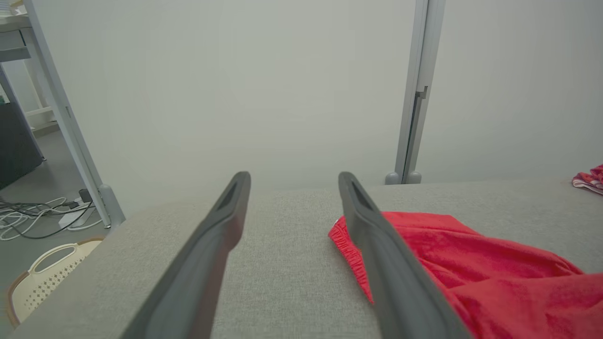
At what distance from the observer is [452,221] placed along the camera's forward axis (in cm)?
27.3

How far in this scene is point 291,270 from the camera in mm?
274

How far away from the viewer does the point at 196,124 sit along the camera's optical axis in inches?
27.27

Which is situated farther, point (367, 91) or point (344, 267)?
point (367, 91)

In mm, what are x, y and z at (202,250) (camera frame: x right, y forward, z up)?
(-29, 67, -26)

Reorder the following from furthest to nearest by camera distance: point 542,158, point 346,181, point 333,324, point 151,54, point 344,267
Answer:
1. point 542,158
2. point 151,54
3. point 344,267
4. point 333,324
5. point 346,181

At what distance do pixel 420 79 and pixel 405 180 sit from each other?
1.036 feet

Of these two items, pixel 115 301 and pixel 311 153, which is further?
pixel 311 153

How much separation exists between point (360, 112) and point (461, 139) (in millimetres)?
327

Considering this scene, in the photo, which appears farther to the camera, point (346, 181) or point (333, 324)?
point (333, 324)

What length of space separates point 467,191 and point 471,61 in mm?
406

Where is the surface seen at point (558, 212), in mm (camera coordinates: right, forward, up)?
(387, 329, -76)

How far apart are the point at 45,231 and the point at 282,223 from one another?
1326 mm

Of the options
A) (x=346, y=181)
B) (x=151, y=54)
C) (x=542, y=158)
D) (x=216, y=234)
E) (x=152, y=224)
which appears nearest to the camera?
(x=216, y=234)

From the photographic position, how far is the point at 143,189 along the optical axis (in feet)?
2.620

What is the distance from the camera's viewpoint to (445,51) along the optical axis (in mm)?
592

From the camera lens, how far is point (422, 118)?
0.671 metres

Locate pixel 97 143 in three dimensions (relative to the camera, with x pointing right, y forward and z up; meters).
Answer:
(-0.655, 0.727, 0.061)

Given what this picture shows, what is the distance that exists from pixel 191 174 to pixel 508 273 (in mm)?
793

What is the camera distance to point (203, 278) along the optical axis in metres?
0.061

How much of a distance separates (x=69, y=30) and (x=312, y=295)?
0.877 m

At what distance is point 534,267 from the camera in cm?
20.8

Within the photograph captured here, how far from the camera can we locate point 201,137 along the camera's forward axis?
2.328 feet
